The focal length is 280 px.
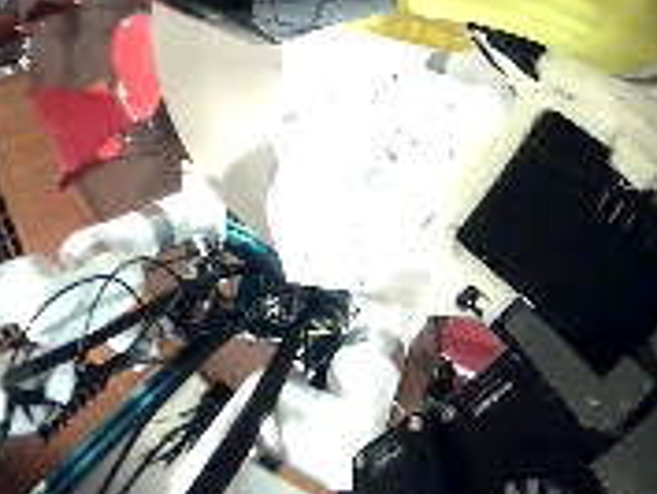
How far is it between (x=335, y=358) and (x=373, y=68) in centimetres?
35.1

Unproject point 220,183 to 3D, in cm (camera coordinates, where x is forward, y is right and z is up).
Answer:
(47.0, -18.8, 11.0)

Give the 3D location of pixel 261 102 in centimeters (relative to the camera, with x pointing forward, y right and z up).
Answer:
(37.0, -9.6, 20.6)

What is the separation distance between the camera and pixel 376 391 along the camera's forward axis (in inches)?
12.67

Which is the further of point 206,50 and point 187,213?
point 187,213

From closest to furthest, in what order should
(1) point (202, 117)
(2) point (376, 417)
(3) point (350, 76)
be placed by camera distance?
1. (3) point (350, 76)
2. (2) point (376, 417)
3. (1) point (202, 117)

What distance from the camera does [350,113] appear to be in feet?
0.826

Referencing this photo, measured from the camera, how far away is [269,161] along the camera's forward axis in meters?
0.408

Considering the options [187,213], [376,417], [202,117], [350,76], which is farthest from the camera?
[187,213]

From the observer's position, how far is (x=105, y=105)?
3.139 ft

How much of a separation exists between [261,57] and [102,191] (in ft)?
9.409

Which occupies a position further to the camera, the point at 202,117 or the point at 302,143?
the point at 202,117

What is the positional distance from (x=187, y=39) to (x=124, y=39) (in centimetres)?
94.2

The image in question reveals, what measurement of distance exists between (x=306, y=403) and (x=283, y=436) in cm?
4.5

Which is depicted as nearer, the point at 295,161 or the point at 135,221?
the point at 295,161

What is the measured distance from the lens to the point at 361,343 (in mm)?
374

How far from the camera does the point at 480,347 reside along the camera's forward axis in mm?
785

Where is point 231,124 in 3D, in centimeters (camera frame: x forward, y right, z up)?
(40.8, -15.2, 19.1)

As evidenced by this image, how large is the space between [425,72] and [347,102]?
0.077 m

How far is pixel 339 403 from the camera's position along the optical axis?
0.992 feet

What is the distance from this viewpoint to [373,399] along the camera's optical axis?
12.31 inches

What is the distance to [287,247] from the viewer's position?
14.04 inches

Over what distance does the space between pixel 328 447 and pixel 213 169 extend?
449 mm
